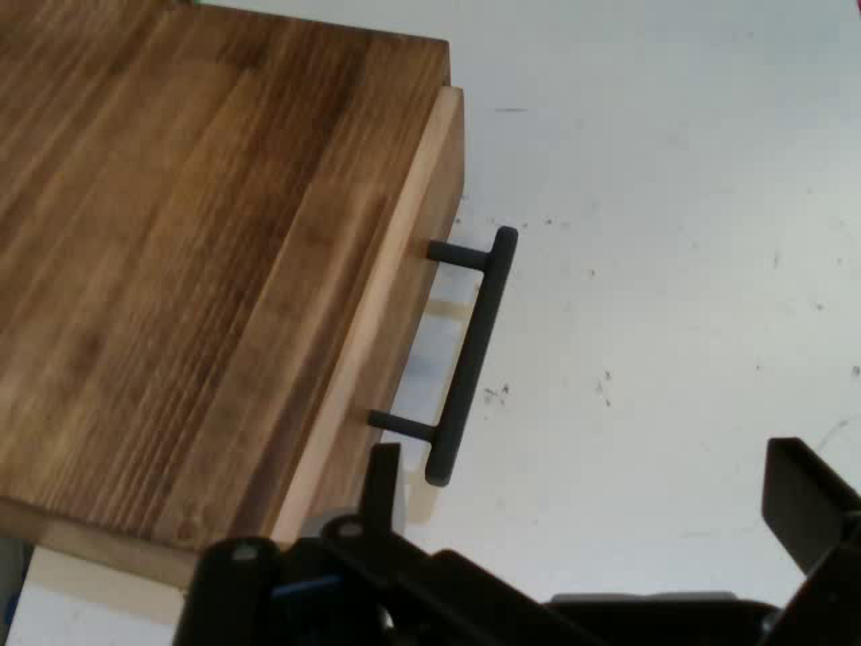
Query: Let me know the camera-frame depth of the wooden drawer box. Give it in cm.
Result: 46.2 cm
